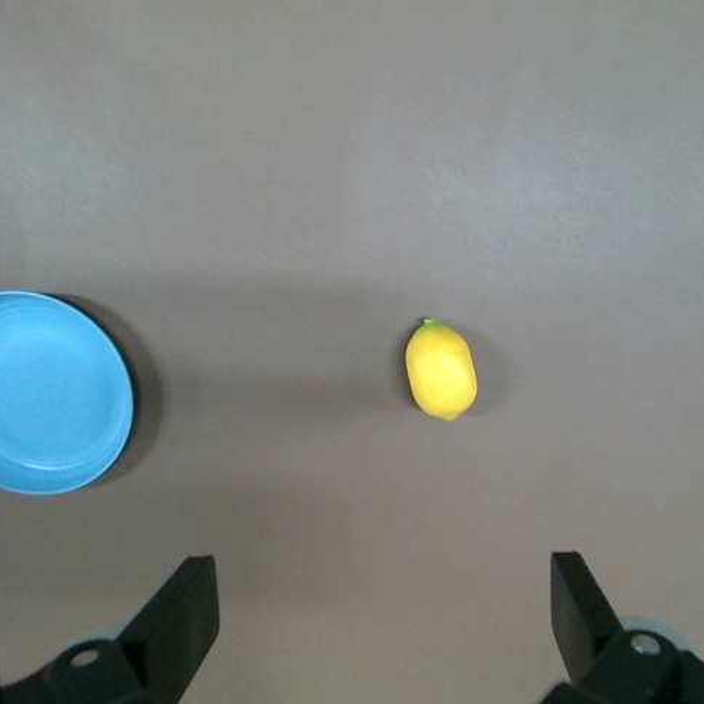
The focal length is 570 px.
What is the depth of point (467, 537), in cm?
57.9
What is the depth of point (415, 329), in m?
0.539
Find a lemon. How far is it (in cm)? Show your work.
Position in the image: (440, 370)
Opposite edges: (427, 318), (452, 418)
Size in the image = √((452 - 427)² + (418 - 318)²) = 103 px
Physical size ≈ 9.2 cm
Depth = focal length · physical size / size in the image = 570 · 9.2 / 103 = 50.9 cm
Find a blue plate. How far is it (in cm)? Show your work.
Position in the image: (40, 377)
Opposite edges: (41, 295), (41, 493)
Size in the image = 493 - 295 = 198 px
Physical size ≈ 19.4 cm
Depth = focal length · physical size / size in the image = 570 · 19.4 / 198 = 55.8 cm
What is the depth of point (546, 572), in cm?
58.6
